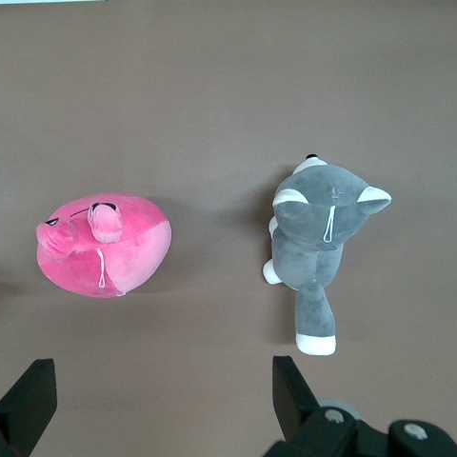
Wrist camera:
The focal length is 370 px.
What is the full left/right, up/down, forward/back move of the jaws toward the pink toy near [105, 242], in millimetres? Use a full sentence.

Your fingertips get to the pink toy near [105, 242] if you move the hand 84 mm left, 14 mm up and 270 mm forward.

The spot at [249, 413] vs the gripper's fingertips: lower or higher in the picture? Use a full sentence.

The spot at [249, 413] is lower in the picture.

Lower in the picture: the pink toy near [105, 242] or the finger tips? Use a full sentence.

In the picture, the finger tips appear lower than the pink toy near [105, 242].

